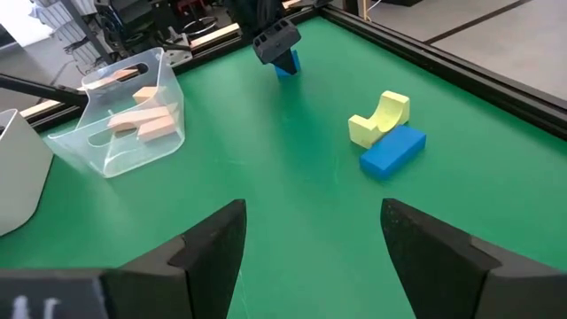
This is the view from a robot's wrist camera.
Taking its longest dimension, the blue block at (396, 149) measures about 6.4 cm.
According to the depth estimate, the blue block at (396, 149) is 26.2 cm from the camera.
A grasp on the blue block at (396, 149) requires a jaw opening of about 3.2 cm.
